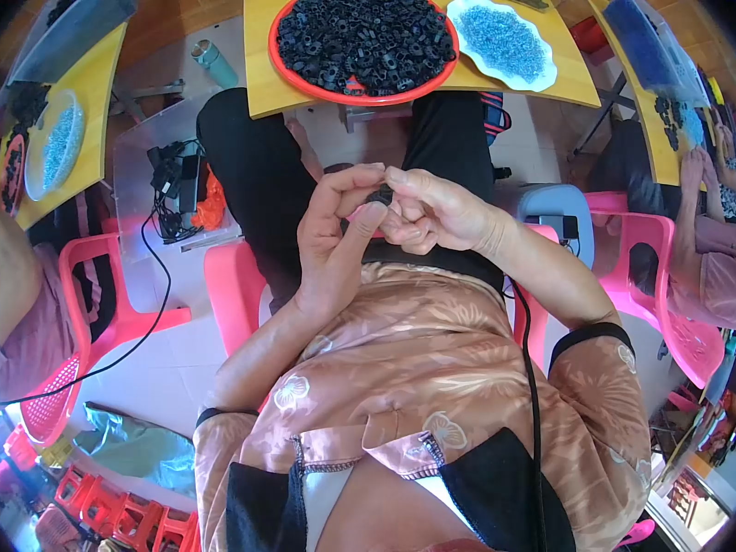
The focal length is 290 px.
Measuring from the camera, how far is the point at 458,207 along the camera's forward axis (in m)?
0.208

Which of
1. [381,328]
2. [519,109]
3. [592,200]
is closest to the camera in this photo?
[381,328]

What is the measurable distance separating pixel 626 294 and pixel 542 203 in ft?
1.523

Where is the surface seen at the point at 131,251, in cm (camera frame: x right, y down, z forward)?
(-49.5, -5.4, 44.5)

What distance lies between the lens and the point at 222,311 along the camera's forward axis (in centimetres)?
33.4

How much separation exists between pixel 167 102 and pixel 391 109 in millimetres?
748

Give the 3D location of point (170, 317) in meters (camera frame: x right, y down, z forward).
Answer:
(-0.645, 0.134, 0.761)

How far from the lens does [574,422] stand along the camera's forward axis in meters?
0.156

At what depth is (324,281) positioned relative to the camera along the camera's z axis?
22.6 centimetres

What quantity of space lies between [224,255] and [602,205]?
91.4 cm

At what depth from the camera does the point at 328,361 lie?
256 millimetres

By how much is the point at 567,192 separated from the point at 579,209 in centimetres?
5.5

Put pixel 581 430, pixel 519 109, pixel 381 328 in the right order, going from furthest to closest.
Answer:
pixel 519 109 → pixel 381 328 → pixel 581 430

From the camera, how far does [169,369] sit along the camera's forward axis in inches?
31.08

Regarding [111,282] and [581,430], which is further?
[111,282]

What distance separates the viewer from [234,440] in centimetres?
23.2

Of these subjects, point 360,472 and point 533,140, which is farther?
point 533,140

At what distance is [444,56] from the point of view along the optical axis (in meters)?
0.265

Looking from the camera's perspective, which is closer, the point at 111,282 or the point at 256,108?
the point at 256,108

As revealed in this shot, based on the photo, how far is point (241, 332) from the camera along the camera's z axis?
343mm

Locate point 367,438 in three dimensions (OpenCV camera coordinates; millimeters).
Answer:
(0, 106, 165)

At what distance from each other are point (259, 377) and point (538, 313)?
1.349ft

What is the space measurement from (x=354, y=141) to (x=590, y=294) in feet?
2.455
